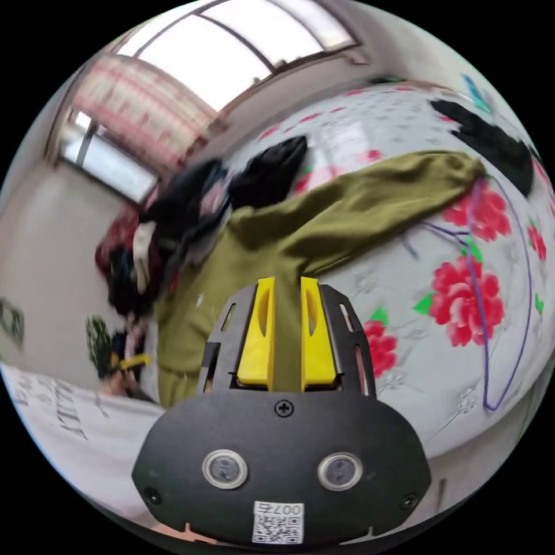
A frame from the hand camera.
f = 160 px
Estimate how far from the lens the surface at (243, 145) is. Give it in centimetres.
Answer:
102.7 cm
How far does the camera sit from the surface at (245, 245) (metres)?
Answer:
0.370 m
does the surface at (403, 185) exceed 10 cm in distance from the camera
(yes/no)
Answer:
yes
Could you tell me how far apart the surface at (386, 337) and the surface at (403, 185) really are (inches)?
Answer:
10.3 in
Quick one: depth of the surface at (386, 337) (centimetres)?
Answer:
16.7 cm
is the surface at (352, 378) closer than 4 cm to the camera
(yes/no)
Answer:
no
